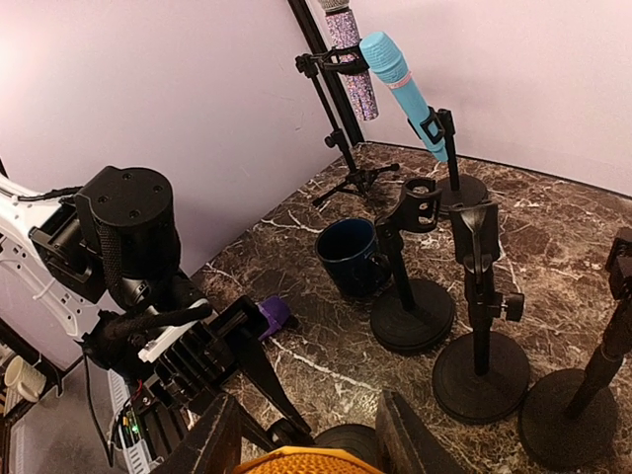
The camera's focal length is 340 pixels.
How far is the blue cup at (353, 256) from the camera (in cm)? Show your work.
Physical span ≈ 11.6 cm
Edges: (336, 222), (372, 293)
Span in pixels = √((372 − 336)² + (293 − 222)²) = 80 px
Depth = focal length × physical span ÷ span in pixels = 340 × 11.6 ÷ 80 = 49.3 cm
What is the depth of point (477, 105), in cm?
55.7
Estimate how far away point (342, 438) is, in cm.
33.1
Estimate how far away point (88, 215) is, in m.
0.196
